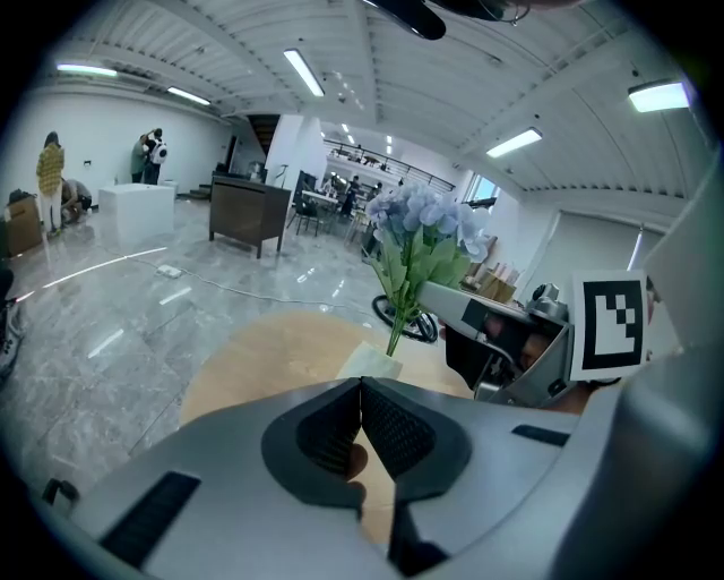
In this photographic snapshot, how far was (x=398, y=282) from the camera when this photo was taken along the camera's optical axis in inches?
7.04

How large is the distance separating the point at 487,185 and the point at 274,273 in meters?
6.59

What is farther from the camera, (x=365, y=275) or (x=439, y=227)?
(x=365, y=275)

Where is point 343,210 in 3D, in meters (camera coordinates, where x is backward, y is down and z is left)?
(-4.920, -2.478, 0.491)

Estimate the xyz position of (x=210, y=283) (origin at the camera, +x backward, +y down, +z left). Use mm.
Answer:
(-1066, -58, 1131)

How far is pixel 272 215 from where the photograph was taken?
1.60 meters

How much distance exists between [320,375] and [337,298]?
1216 mm

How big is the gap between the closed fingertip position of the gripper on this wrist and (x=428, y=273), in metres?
0.11

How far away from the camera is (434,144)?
2.79m

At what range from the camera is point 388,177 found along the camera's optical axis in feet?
16.56

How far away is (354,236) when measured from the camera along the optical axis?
3.84 metres

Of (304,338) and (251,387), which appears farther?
(304,338)

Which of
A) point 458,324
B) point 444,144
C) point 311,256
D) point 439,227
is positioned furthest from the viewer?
point 444,144

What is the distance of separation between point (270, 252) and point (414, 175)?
537.7cm

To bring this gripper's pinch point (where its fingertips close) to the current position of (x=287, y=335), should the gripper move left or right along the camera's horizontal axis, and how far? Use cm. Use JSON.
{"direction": "left", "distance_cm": 18.6}

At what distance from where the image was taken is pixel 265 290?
126.3 cm

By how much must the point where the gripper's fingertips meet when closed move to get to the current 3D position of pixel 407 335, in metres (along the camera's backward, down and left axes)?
(-1.268, 0.320, -0.396)

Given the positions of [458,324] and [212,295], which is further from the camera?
[212,295]

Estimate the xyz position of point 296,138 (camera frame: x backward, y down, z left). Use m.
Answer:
(-3.064, -3.544, 1.448)

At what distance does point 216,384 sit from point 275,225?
1.89 metres

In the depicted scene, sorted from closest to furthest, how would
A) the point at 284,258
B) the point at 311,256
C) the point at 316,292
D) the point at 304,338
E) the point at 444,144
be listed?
1. the point at 304,338
2. the point at 316,292
3. the point at 284,258
4. the point at 311,256
5. the point at 444,144

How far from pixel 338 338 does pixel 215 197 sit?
212.9 cm

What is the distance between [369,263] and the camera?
2793mm

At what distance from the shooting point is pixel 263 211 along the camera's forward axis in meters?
1.44

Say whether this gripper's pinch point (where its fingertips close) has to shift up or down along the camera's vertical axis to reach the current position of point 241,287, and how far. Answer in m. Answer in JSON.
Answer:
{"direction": "up", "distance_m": 0.086}

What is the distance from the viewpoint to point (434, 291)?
0.474 feet

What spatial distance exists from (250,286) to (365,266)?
1722 mm
